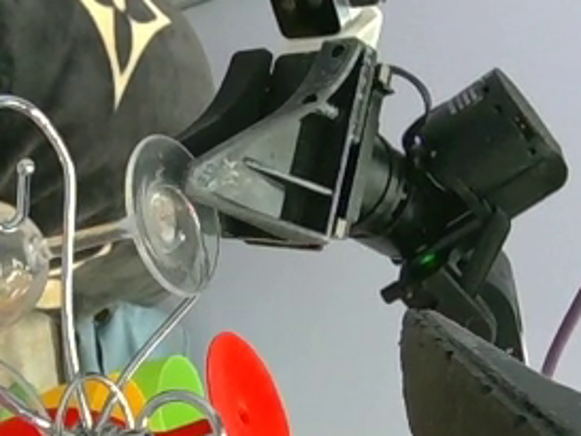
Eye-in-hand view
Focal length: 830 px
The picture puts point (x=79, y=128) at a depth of 574 mm.
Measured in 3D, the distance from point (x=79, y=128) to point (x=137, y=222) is 274 mm.
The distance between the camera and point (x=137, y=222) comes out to 323 mm.
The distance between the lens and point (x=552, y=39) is 934 mm.
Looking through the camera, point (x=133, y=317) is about 890 mm away.
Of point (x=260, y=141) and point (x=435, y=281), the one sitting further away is point (x=435, y=281).
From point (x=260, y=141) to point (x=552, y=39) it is 654 mm.
